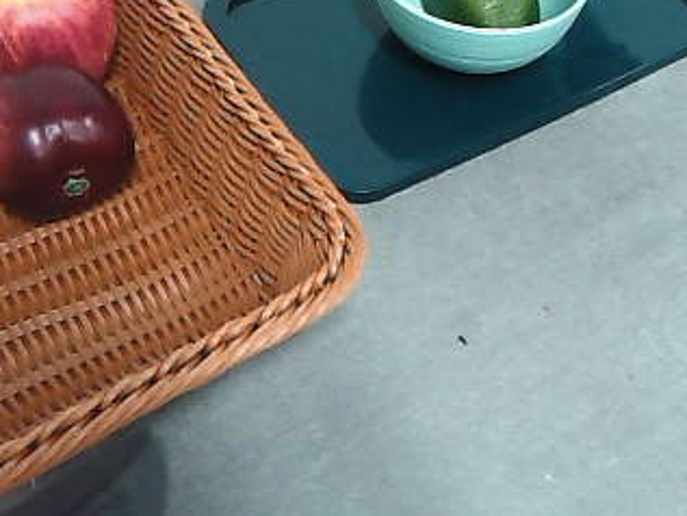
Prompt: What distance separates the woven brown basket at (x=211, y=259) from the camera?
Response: 448 mm

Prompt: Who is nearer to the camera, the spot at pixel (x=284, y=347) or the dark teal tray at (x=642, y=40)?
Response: the spot at pixel (x=284, y=347)

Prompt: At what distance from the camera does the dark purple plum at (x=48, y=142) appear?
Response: 419 mm

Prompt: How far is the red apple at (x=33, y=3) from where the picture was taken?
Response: 441 mm

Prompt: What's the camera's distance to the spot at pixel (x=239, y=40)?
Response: 525 mm

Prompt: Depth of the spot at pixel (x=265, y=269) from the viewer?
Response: 439 mm

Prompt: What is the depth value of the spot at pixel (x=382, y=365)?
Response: 426 mm

